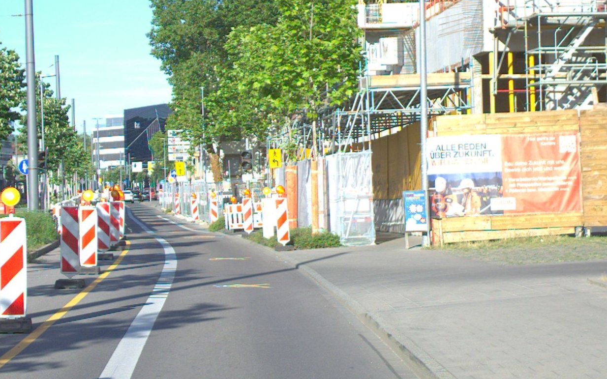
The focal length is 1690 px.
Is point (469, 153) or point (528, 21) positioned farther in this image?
point (528, 21)

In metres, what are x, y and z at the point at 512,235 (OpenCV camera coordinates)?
(4.48, 0.97, 36.23)

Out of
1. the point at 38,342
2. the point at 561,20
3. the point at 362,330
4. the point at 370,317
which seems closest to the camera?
the point at 38,342

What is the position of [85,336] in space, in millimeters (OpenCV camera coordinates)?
(-2289, 1542, 17644)

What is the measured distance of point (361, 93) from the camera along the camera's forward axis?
1668 inches

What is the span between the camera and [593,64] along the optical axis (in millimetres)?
53715

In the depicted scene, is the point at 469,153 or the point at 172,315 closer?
the point at 172,315

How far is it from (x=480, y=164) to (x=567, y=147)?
1.90 m

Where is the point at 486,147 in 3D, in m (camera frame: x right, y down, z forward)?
(3.93, -0.89, 36.27)

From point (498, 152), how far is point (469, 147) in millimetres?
628

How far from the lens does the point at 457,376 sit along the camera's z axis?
42.5 ft

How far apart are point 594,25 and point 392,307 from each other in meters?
32.6

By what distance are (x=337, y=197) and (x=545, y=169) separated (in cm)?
793

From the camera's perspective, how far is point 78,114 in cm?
6902

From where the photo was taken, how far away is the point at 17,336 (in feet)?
58.2

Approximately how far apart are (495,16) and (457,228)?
1857 centimetres

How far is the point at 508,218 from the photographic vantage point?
119ft

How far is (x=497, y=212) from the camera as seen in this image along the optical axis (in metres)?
36.2

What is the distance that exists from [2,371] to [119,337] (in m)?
3.32

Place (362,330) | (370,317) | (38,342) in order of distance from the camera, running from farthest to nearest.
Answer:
(370,317)
(362,330)
(38,342)

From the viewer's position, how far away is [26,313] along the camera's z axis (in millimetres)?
18039

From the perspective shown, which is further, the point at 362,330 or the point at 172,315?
the point at 172,315

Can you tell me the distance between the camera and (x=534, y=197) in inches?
1426
